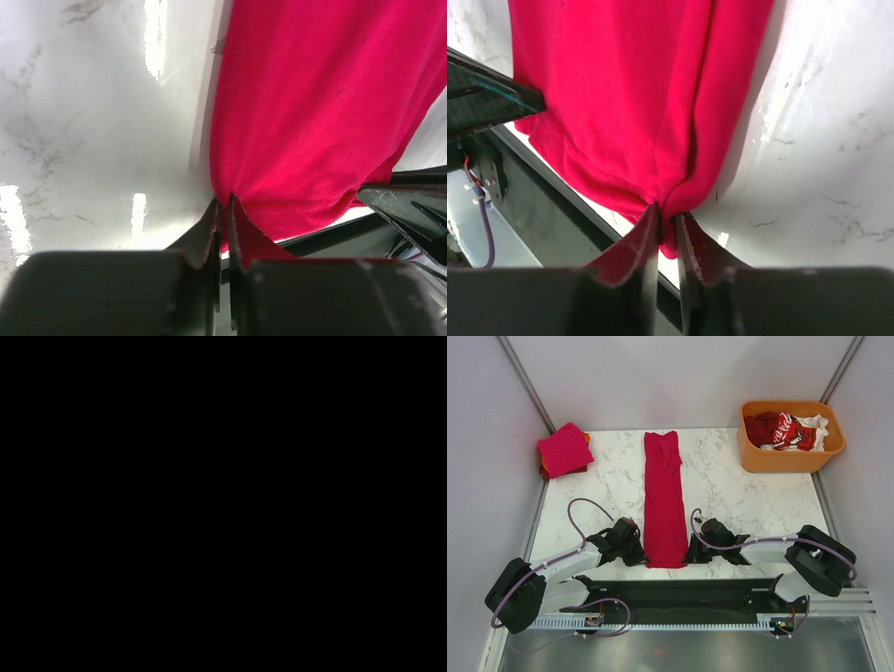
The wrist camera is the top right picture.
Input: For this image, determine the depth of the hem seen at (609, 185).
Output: 167 mm
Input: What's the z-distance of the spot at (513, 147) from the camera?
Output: 286 mm
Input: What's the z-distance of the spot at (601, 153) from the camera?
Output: 163 mm
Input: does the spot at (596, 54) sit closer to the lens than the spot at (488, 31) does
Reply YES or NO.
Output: YES
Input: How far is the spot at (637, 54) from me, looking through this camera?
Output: 127 mm
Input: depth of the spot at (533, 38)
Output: 179 mm
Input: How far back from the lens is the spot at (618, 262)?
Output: 81 mm
